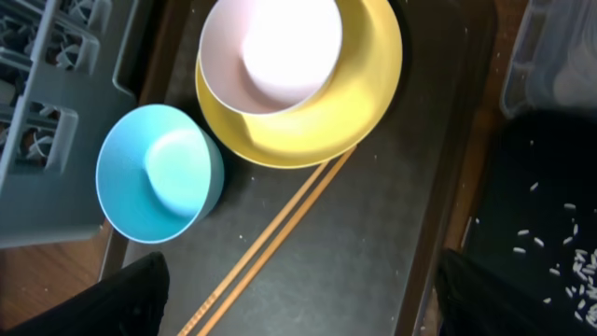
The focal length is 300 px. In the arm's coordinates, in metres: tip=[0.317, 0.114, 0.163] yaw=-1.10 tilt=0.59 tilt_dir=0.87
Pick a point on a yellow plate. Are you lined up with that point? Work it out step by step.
Yellow plate: at (293, 139)
Spot straight below the gripper: (347, 229)
Offset right in the image ≈ -0.047 m
Offset up in the image ≈ 0.079 m
Image right, in the arm's axes = (cos(yaw), sin(yaw)) = (cos(-1.10), sin(-1.10)) = (0.454, -0.891)
Image up, in the arm's axes = (-sin(yaw), cos(yaw)) = (0.891, 0.454)
Move = offset right × image right + offset up × image up = -0.047 × (0.454, -0.891) + 0.079 × (0.891, 0.454) = (0.049, 0.078) m
Goal = tip + move = (0.317, 0.114) + (0.049, 0.078) = (0.366, 0.192) m
Length of the move = √(0.049² + 0.078²) = 0.092 m
Lined up (within 0.02 m)? 0.092 ≥ 0.02, so no
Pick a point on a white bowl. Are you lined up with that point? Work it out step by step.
White bowl: at (270, 43)
Spot straight below the gripper: (347, 229)
Offset right in the image ≈ -0.067 m
Offset up in the image ≈ 0.170 m
Image right, in the arm's axes = (cos(yaw), sin(yaw)) = (cos(-1.10), sin(-1.10)) = (0.454, -0.891)
Image up, in the arm's axes = (-sin(yaw), cos(yaw)) = (0.891, 0.454)
Move = offset right × image right + offset up × image up = -0.067 × (0.454, -0.891) + 0.170 × (0.891, 0.454) = (0.121, 0.137) m
Goal = tip + move = (0.317, 0.114) + (0.121, 0.137) = (0.438, 0.251) m
Length of the move = √(0.121² + 0.137²) = 0.183 m
Lined up (within 0.02 m)? 0.183 ≥ 0.02, so no
